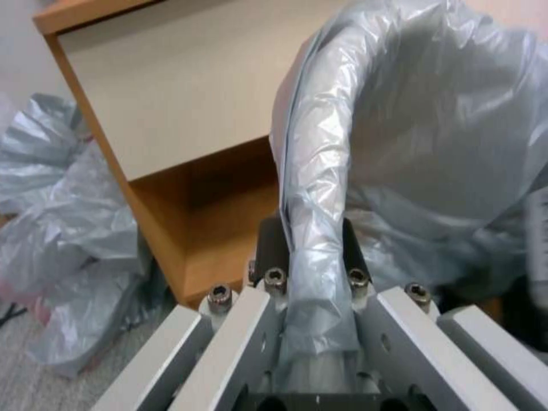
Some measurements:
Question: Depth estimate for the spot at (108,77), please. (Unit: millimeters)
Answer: 310mm

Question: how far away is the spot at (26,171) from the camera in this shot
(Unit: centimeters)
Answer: 63.1cm

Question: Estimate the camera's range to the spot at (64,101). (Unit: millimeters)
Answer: 720mm

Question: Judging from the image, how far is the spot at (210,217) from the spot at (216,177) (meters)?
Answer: 0.113m

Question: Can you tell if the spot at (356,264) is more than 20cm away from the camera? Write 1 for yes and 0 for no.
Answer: 0

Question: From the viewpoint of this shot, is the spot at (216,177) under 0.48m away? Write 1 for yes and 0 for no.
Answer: 0

